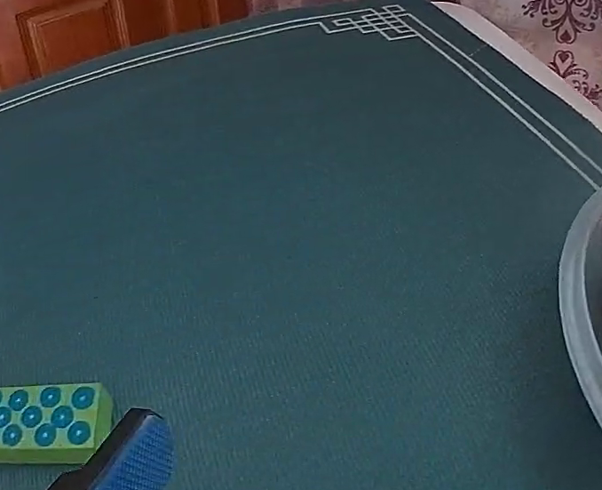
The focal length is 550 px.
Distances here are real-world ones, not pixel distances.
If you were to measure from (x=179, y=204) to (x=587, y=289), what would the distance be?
21.1 centimetres

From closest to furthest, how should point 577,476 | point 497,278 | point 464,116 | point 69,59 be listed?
point 577,476 < point 497,278 < point 464,116 < point 69,59

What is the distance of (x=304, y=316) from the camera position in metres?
0.236

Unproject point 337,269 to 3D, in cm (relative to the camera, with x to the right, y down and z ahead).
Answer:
(1.7, 1.2, 25.3)

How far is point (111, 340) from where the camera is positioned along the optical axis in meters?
0.236

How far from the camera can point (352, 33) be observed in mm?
438

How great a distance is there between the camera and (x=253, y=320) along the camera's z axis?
23.7 cm

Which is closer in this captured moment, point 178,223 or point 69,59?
point 178,223

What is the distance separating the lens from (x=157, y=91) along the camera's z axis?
392 mm

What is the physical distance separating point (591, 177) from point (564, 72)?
239 mm

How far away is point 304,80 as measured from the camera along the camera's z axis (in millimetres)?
383

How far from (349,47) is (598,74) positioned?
24.5 cm

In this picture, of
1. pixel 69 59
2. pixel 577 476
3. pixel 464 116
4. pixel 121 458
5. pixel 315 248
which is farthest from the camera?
pixel 69 59

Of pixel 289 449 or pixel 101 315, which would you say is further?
pixel 101 315

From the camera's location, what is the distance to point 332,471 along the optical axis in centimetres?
18.5

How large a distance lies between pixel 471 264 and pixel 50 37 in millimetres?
885

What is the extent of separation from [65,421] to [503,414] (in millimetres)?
170

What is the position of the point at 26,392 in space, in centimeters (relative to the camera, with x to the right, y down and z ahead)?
(-11.6, 5.9, 20.1)

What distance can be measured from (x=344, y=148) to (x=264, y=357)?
0.147 meters

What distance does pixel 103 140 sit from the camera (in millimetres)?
352

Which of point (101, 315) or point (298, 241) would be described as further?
point (298, 241)

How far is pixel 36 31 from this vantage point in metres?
0.834

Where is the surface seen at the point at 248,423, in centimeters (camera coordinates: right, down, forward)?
(-2.2, 6.8, 20.3)
